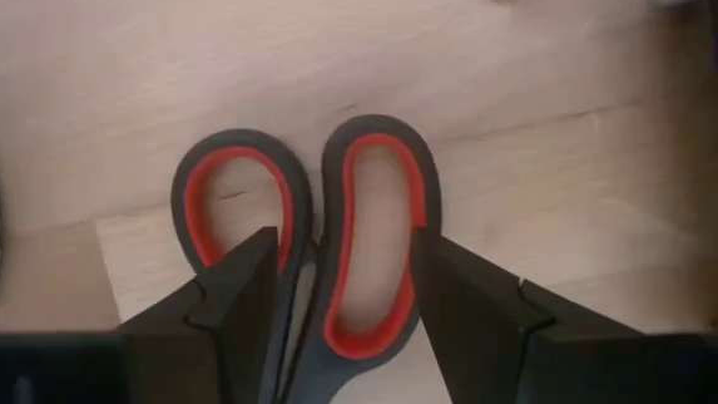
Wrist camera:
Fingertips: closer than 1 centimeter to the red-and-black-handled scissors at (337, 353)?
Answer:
No
